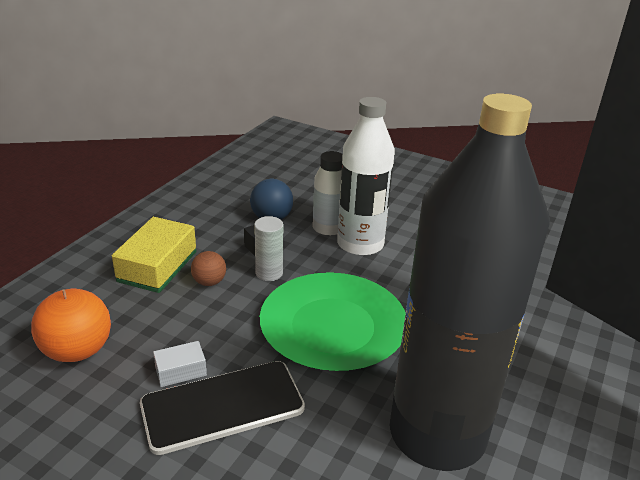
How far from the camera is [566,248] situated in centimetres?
60.7

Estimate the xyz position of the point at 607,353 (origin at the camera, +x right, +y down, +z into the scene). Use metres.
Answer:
(0.300, 0.118, 0.672)

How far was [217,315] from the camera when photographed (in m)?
0.70

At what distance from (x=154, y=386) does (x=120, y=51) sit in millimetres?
2605

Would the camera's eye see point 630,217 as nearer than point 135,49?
Yes

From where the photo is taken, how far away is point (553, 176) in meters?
2.98

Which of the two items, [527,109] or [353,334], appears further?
[353,334]

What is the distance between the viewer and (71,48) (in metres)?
2.86

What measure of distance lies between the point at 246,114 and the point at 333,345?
264.5 cm

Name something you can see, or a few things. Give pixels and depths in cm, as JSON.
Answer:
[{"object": "ball", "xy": [271, 199], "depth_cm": 82.1}, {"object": "bottle", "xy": [469, 291], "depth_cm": 43.9}]

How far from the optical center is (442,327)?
465mm

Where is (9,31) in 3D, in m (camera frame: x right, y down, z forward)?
(-1.337, -0.898, 2.778)

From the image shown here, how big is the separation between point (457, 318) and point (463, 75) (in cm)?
300.9

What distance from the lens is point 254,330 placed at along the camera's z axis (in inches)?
26.81

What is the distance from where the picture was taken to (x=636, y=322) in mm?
576

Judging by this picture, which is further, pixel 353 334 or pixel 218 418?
pixel 353 334

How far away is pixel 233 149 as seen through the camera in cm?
103.2

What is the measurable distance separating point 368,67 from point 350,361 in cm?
270.4
